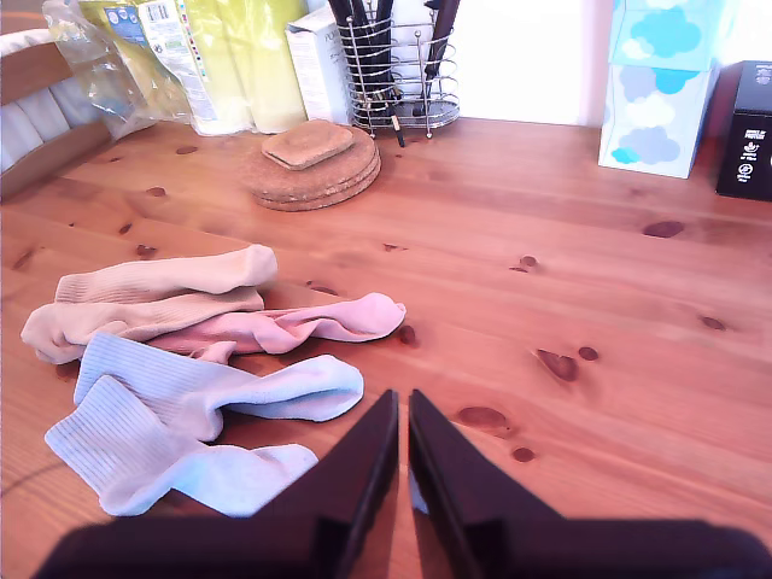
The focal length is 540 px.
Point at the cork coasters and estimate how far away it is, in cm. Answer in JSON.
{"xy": [313, 168], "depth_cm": 67.8}
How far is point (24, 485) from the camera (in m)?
0.41
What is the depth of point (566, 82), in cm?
71.9
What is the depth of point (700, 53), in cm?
52.5
